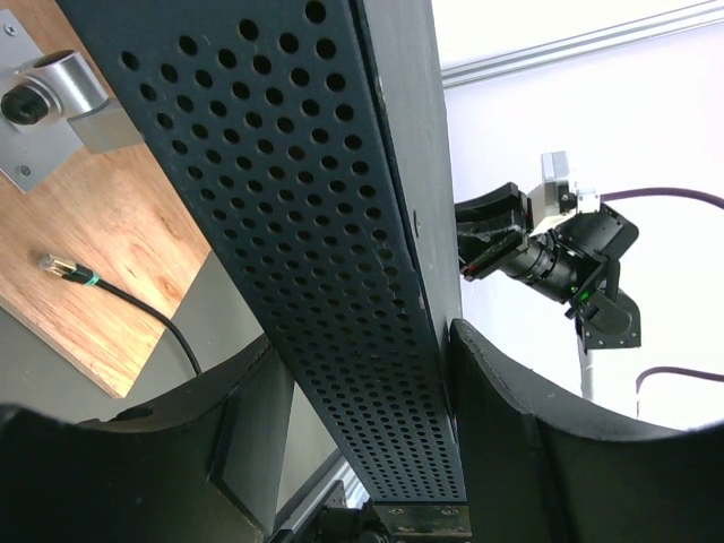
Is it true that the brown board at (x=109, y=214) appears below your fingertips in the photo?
No.

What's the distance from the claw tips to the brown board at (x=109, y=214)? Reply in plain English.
The gap is 339 millimeters.

